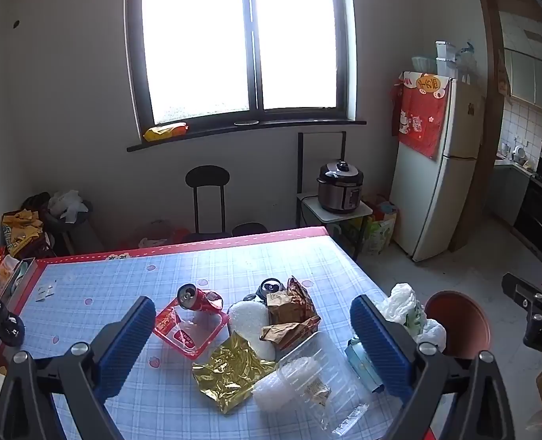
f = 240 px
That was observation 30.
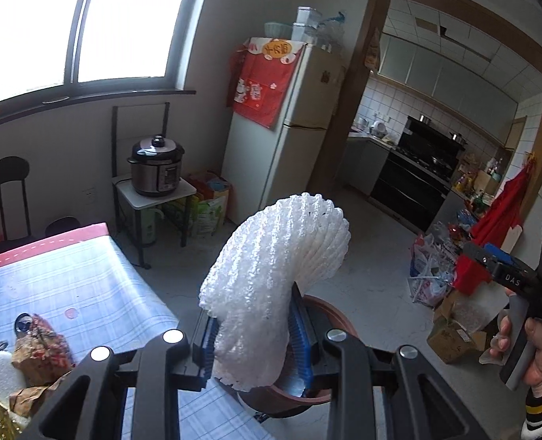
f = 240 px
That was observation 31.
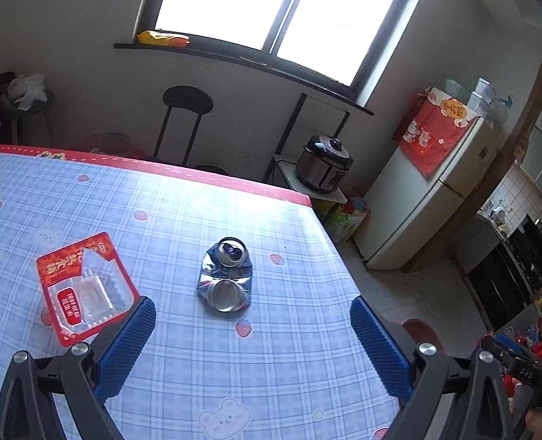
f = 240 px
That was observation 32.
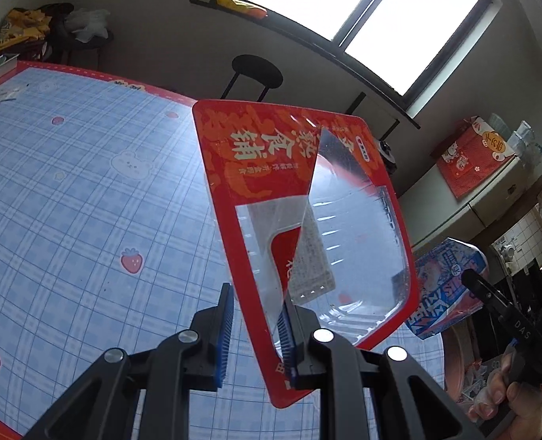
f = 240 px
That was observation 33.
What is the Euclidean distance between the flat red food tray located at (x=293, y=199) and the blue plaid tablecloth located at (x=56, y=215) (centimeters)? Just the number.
27.4
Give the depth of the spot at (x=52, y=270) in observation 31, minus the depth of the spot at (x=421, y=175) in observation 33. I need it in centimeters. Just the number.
-138.7
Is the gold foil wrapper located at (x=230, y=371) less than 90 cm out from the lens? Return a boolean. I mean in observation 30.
true
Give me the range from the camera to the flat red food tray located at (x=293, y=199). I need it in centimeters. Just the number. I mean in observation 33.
11.1
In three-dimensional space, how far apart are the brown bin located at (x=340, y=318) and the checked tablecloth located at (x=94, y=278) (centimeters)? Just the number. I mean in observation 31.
54.0
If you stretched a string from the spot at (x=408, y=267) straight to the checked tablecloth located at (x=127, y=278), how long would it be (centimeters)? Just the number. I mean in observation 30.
180.1
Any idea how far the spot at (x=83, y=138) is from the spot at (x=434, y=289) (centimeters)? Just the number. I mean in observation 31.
259.2
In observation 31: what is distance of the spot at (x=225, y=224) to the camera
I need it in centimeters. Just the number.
184.3
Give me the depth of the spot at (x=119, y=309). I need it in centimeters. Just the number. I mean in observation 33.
19.1
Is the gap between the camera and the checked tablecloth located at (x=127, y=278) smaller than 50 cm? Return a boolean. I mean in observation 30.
false
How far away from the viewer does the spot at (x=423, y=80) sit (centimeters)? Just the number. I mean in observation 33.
125.7
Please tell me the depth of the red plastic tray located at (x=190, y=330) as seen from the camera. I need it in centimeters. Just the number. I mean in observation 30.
45.2
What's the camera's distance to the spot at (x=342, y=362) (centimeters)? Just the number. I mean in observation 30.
40.2
